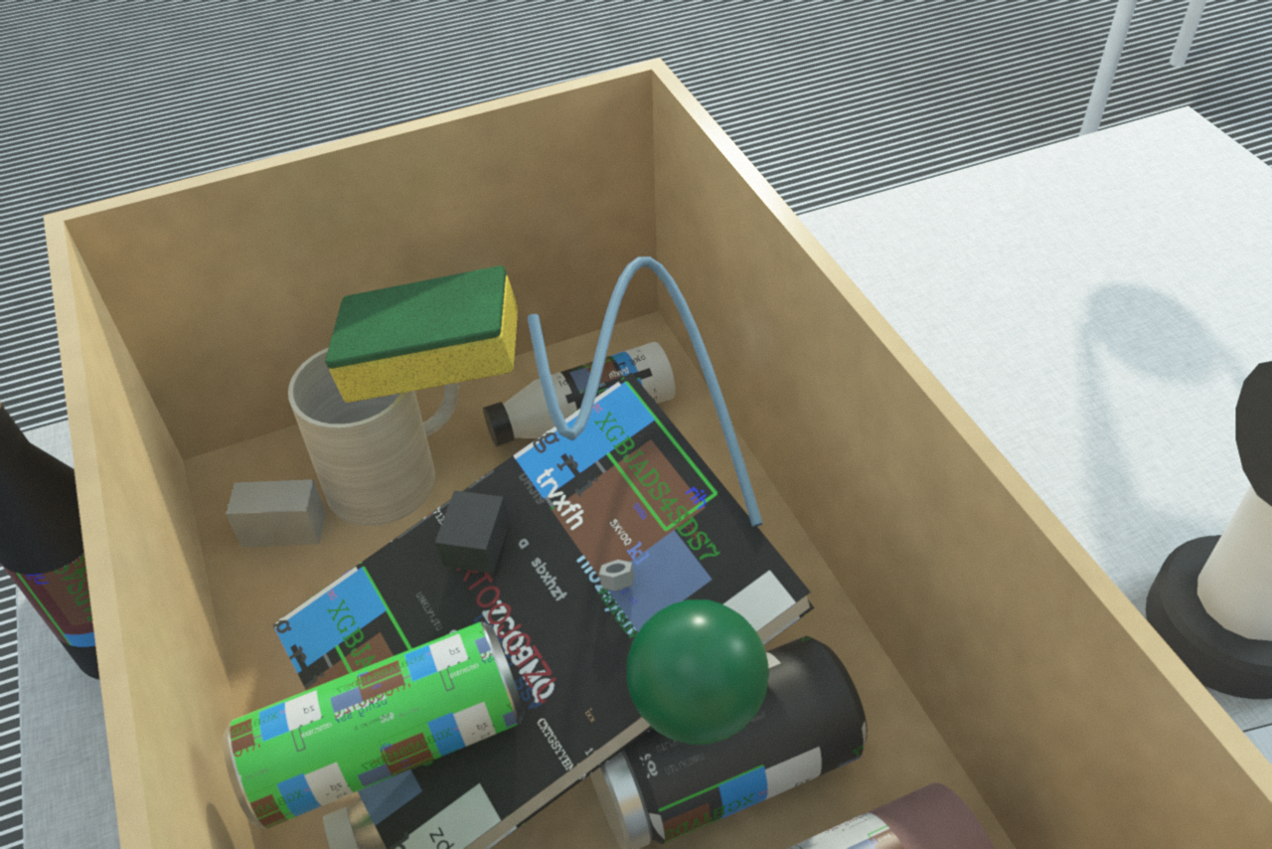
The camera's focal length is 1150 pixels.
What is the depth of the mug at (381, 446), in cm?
80.3
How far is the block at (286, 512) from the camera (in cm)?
73.9
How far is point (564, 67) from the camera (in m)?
2.337
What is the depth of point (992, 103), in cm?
219.5
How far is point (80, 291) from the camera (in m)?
0.656
